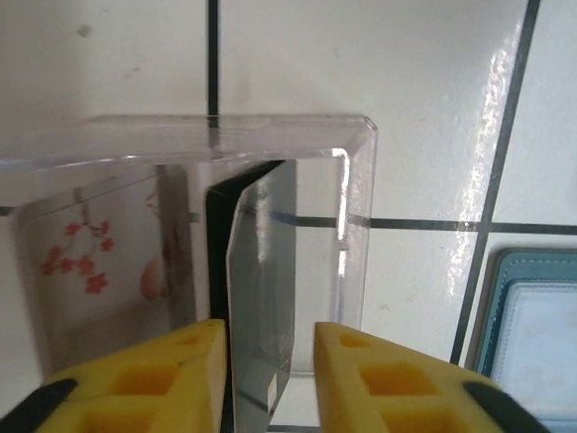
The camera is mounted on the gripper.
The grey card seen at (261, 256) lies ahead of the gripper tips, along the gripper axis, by 22 mm.
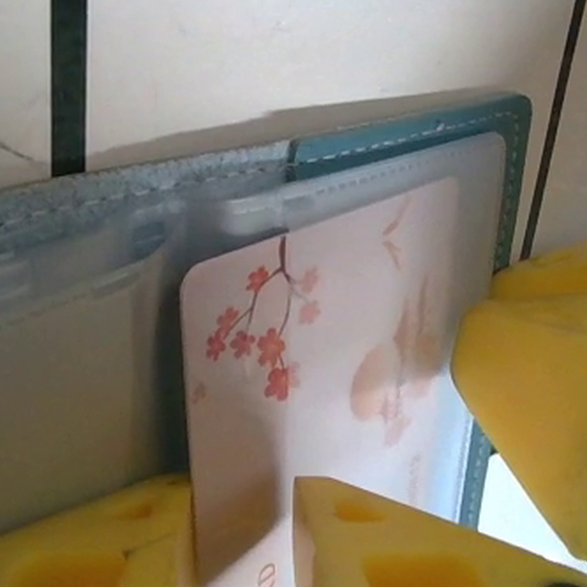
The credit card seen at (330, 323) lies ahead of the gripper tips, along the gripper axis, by 14 mm.
